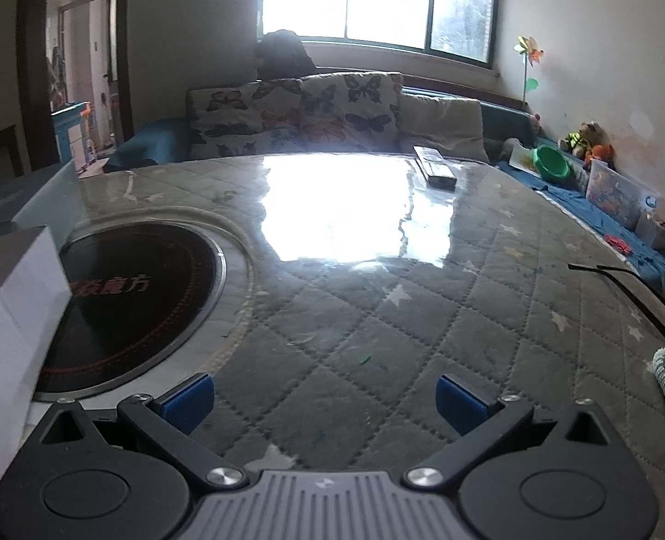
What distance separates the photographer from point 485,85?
259.8cm

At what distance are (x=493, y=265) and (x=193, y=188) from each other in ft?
1.216

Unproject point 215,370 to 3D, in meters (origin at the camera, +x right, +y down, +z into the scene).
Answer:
(-0.069, 0.058, 0.185)

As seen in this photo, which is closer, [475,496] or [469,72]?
[475,496]

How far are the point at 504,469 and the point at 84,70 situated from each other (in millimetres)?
4249

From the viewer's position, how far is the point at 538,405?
16.9 centimetres

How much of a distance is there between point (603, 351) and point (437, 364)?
0.156m

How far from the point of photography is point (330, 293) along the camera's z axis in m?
0.250

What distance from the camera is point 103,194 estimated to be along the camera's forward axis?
1.347ft

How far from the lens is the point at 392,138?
1.765 metres

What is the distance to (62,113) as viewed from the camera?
80.64 inches

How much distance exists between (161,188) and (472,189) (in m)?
0.449

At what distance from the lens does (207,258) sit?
290mm

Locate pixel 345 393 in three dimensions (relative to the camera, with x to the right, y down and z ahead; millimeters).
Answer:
(7, 67, 178)

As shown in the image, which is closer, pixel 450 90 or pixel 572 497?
pixel 572 497

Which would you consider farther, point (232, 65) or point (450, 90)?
point (450, 90)

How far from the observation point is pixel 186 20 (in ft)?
4.599
